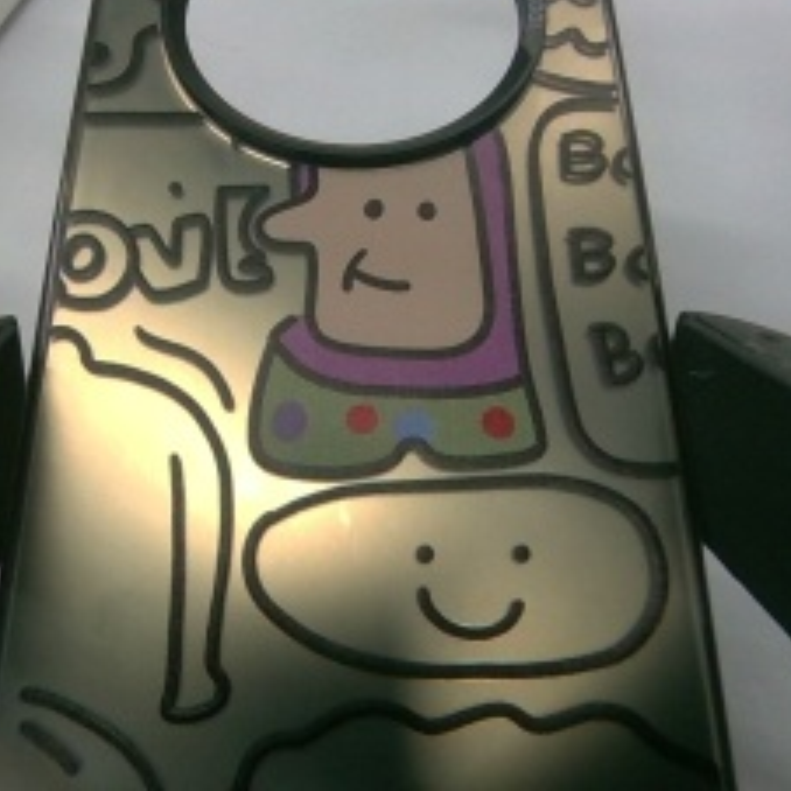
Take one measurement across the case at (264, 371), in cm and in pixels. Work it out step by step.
Actual span ≈ 6.6 cm
Opposite edges: (40, 371), (663, 371)
Span in the image = 663 - 40 = 623 px
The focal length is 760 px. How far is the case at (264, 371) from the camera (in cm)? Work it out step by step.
Depth = focal length * actual span / span in the image = 760 * 6.6 / 623 = 8.1 cm
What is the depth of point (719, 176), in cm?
15.4
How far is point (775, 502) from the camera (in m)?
0.07
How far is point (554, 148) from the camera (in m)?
0.09
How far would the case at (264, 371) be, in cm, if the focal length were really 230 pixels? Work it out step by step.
Depth = focal length * actual span / span in the image = 230 * 6.6 / 623 = 2.4 cm
